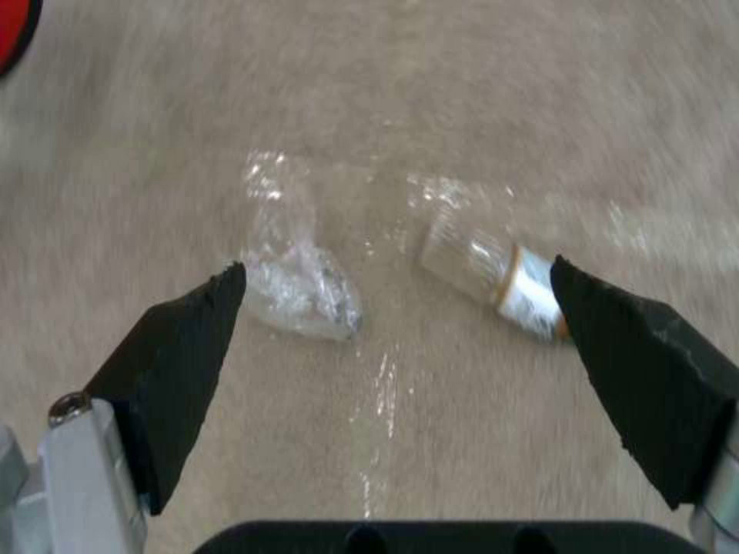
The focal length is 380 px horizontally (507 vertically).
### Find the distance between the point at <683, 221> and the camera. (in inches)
16.8 inches

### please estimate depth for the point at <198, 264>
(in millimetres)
407 millimetres

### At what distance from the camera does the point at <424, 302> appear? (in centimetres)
39.9 centimetres

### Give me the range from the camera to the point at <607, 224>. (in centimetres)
42.4 centimetres

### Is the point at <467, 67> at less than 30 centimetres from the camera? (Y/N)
N

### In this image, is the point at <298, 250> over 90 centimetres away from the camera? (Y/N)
N

